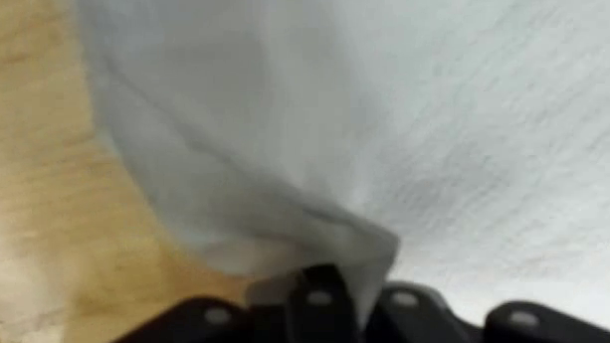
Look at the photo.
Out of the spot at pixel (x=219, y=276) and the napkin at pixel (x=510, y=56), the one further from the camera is the spot at pixel (x=219, y=276).
